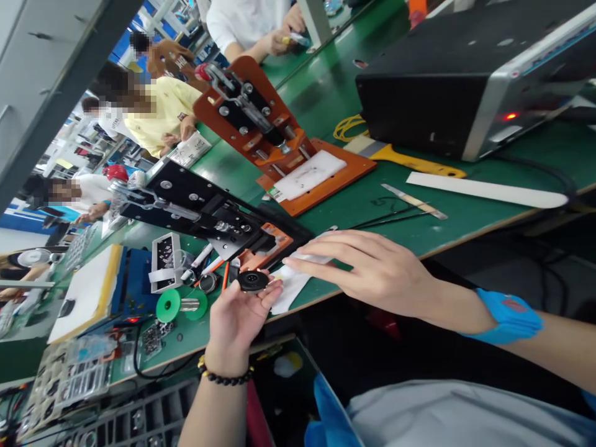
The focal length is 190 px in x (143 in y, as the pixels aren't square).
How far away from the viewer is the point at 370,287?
0.20m

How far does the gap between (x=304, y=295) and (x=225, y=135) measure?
0.33 metres

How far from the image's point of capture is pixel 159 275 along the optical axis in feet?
1.28

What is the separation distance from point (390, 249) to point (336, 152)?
265 millimetres

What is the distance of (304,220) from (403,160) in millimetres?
181

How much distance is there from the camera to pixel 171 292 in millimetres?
321

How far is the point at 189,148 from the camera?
2.313ft

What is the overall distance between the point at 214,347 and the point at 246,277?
0.14m

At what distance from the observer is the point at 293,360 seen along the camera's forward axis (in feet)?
2.69

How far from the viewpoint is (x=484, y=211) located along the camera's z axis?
28.1cm

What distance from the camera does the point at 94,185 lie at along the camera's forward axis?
2.687 feet

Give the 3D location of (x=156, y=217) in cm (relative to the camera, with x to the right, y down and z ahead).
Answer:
(-19.1, -1.0, 22.5)

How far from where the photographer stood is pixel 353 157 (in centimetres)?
36.0

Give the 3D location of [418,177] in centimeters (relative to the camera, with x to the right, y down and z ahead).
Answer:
(15.2, -8.2, 31.0)

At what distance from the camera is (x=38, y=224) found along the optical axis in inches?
93.92

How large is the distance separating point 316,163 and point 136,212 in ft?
1.02

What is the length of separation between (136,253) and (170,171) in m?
0.42

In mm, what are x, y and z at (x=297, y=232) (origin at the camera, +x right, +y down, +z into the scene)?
(-3, 19, 336)
